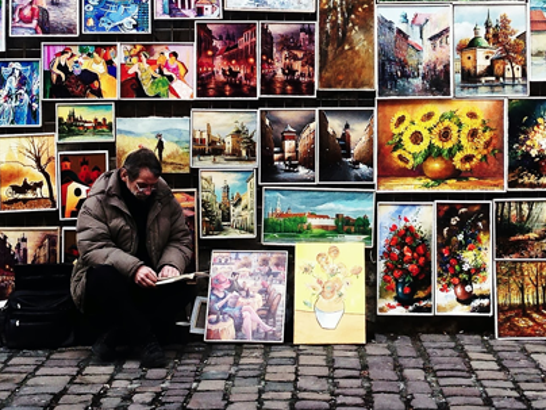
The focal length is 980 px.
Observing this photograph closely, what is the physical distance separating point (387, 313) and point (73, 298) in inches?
85.5

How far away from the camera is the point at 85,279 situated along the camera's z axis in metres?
6.53

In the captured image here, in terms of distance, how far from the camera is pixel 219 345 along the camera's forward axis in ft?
22.6

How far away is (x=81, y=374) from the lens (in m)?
6.10

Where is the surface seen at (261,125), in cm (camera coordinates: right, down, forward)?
(-8, -57, 710)

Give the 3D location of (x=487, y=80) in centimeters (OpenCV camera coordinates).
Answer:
(153, -89, 693)

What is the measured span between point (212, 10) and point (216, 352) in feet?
7.91

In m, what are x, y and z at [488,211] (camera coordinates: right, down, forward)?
(1.56, 0.05, 7.00)

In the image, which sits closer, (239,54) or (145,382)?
(145,382)

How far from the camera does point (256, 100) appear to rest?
7105mm

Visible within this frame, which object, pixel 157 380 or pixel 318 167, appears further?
pixel 318 167

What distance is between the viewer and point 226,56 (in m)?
7.08

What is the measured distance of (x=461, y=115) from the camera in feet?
22.9

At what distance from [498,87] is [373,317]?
1.89 meters

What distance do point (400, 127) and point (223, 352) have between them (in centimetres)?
201

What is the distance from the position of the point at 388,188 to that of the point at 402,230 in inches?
12.5

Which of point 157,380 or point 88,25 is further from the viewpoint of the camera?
point 88,25

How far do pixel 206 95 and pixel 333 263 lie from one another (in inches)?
59.2

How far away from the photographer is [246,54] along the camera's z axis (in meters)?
7.07

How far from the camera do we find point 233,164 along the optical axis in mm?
7113

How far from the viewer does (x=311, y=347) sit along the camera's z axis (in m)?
6.78
